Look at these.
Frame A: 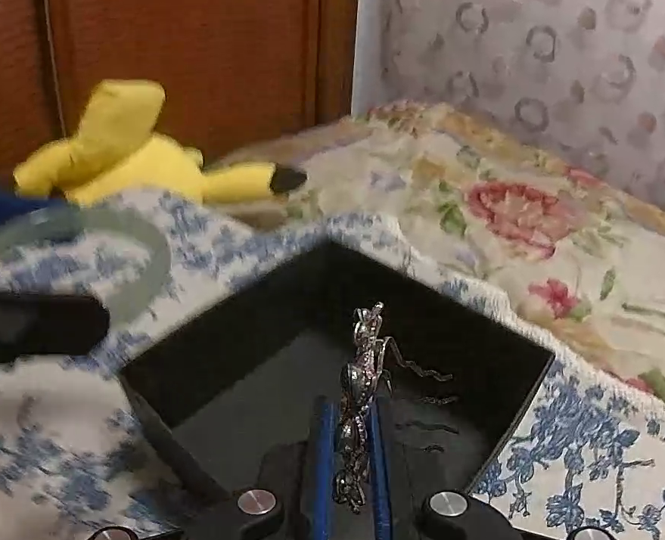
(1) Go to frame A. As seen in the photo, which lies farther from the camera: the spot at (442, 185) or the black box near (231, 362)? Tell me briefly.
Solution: The spot at (442, 185), by depth.
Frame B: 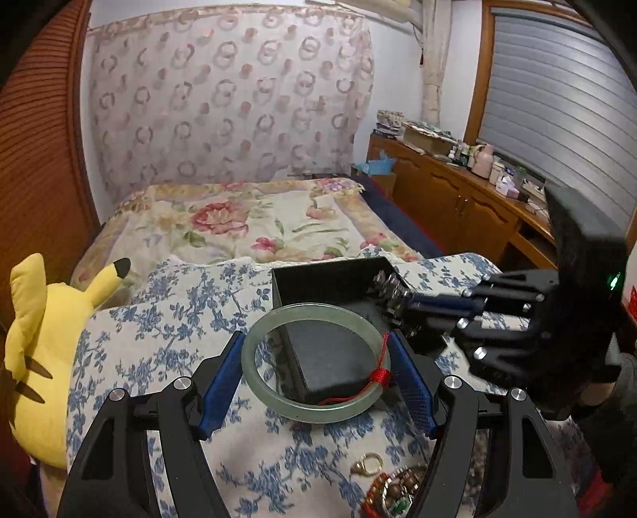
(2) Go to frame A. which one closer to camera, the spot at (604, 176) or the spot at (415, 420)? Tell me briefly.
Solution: It looks like the spot at (415, 420) is nearer.
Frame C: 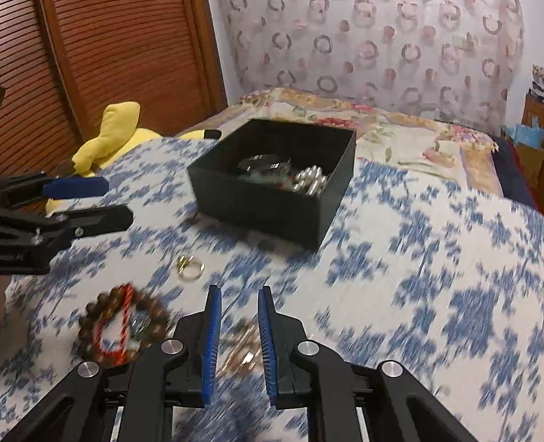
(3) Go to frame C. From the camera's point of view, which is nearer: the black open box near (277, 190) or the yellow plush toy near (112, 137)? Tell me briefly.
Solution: The black open box is the nearer one.
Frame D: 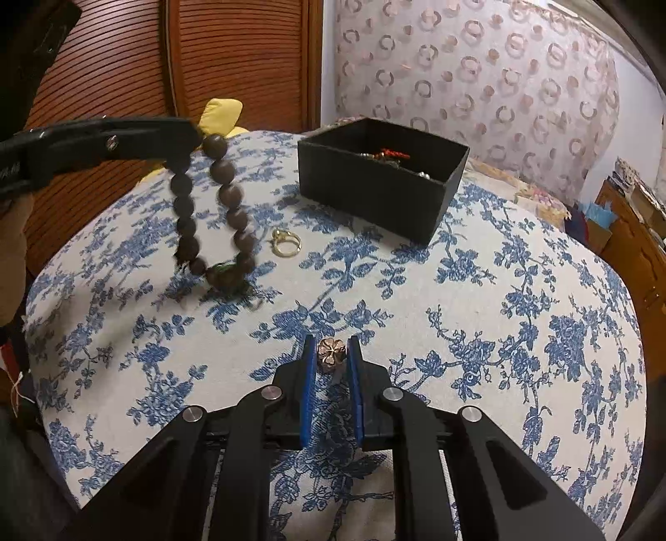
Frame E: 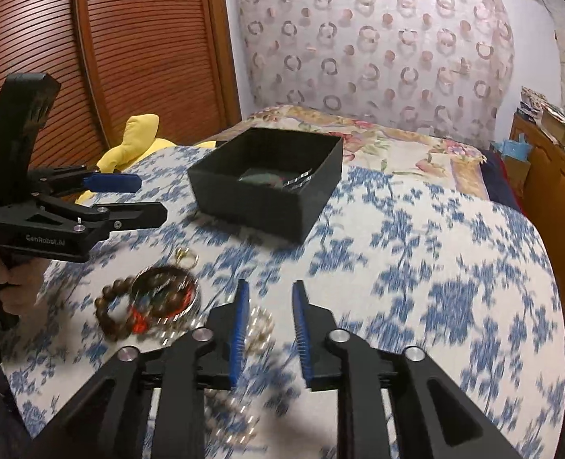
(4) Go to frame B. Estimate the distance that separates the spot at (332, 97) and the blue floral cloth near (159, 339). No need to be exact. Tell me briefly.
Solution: It's about 2066 millimeters.
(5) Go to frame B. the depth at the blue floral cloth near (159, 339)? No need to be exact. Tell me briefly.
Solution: The blue floral cloth near (159, 339) sits about 214 millimeters away.
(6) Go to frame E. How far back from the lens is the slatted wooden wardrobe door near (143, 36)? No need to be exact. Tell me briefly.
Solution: 656 millimeters, roughly.
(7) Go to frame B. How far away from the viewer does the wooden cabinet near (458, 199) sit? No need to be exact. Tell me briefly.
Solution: It's 1313 millimeters away.
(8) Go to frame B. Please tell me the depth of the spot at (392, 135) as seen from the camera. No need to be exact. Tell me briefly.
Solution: It's about 1797 millimeters away.
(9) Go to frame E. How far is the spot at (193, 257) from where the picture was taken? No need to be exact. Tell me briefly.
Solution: Somewhere near 222 millimeters.
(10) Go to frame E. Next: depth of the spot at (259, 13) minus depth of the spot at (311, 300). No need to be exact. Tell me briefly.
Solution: 1337 millimeters farther.
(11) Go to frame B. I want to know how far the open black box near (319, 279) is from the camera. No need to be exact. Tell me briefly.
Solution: It's 256 millimeters away.
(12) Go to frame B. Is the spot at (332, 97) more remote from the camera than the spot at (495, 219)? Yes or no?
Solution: yes
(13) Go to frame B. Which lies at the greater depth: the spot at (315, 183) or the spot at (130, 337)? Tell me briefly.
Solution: The spot at (315, 183) is deeper.
